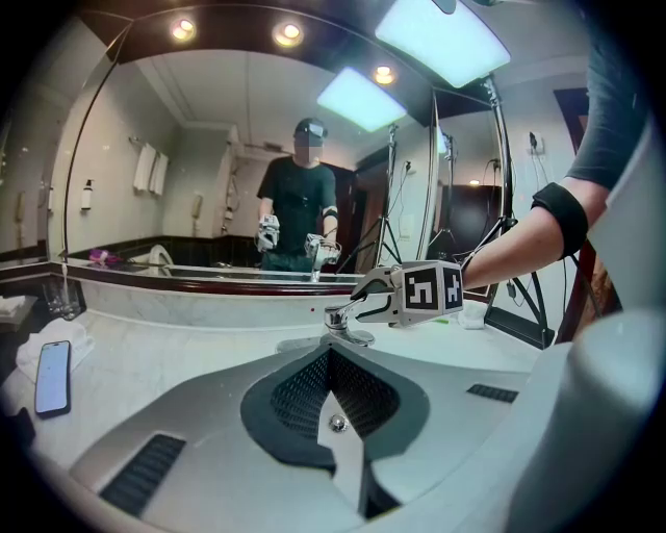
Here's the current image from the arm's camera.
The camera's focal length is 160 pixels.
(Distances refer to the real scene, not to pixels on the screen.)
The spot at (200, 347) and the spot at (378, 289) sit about 16.2 inches from each other.
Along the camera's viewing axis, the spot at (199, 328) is 12.5 inches out.
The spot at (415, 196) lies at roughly 37.6 inches from the camera.
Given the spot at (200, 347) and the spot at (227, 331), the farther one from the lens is the spot at (227, 331).
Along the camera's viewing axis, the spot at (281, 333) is 15.3 inches out.
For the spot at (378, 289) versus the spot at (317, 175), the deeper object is the spot at (317, 175).
